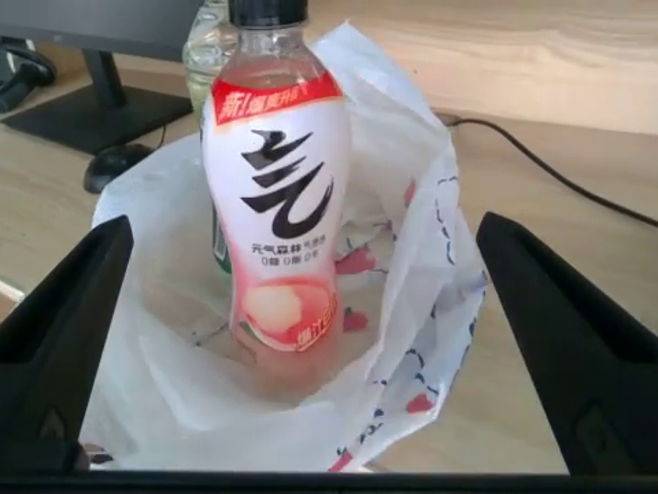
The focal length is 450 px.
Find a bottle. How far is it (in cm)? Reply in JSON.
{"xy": [274, 131], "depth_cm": 15.8}
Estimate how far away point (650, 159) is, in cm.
44.9
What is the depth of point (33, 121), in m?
0.649
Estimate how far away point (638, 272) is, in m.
0.324
